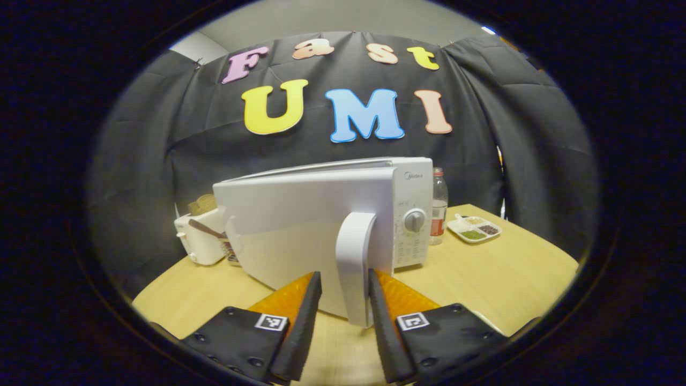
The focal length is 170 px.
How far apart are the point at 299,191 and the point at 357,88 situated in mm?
828

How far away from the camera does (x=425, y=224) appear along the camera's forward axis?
0.306 meters

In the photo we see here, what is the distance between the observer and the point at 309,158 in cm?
72.9

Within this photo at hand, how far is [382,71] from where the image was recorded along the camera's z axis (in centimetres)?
69.1

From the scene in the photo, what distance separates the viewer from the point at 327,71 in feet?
2.210

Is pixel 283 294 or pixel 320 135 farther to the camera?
pixel 320 135

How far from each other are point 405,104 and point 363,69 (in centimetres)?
32.4

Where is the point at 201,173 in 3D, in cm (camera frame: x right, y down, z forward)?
(-70.1, -12.2, 63.5)

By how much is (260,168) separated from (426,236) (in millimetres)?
701

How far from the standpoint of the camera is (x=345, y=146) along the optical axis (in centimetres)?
73.8

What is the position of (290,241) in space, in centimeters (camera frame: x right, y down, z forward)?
(-5.5, 5.7, 17.4)

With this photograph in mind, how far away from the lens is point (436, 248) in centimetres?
40.7

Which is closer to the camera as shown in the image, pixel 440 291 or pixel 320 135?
pixel 440 291

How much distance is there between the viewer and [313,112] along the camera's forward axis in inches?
27.62

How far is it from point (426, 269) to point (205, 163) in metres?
0.994

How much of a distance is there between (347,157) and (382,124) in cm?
25.1

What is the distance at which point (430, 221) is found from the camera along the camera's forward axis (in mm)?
305

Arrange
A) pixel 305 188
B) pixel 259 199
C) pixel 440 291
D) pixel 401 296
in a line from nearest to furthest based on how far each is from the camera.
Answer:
1. pixel 401 296
2. pixel 305 188
3. pixel 259 199
4. pixel 440 291

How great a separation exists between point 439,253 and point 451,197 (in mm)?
540

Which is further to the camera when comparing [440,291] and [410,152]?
[410,152]

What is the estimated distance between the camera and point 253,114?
0.654 meters

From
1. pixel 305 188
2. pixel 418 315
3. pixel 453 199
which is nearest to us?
pixel 418 315

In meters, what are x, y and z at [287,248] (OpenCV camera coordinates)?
(-0.062, 0.069, 0.181)
